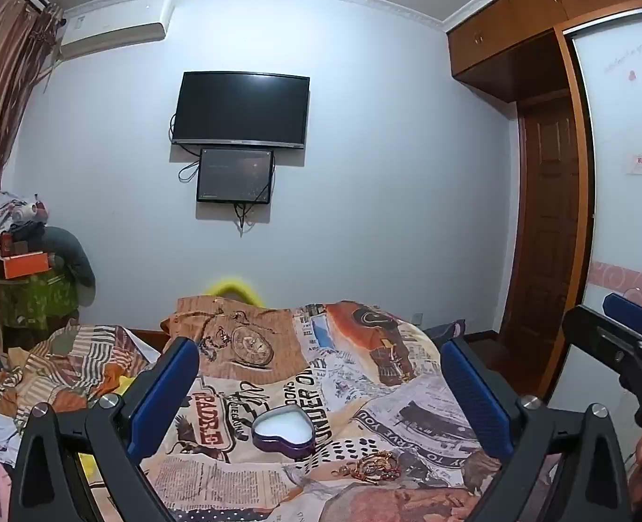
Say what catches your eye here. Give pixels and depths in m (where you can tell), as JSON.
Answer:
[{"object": "purple heart-shaped tin", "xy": [283, 431], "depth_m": 0.400}, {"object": "TV", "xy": [241, 110], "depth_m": 1.361}, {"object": "bedspread", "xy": [366, 378], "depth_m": 0.625}, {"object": "orange box", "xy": [25, 265]}]

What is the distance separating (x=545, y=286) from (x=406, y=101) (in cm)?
162.2

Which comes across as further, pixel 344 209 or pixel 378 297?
pixel 378 297

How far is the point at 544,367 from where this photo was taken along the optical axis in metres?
1.500

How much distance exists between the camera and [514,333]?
1.872m

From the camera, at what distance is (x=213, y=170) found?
138.6 centimetres

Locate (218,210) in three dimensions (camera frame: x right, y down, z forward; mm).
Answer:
(-562, -278, 1500)

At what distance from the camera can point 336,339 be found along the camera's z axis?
90.7cm

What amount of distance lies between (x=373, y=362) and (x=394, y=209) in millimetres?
1218

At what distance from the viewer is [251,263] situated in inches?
62.69

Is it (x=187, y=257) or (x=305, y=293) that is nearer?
(x=187, y=257)

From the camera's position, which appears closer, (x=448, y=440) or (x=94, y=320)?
(x=448, y=440)

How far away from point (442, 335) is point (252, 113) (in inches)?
67.69

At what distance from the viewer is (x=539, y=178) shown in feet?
5.383

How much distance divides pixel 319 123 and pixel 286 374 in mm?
1374

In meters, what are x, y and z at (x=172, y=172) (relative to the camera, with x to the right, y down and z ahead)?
(-0.828, -0.490, 1.399)

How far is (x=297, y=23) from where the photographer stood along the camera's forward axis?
1.377 m

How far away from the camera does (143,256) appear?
4.700ft
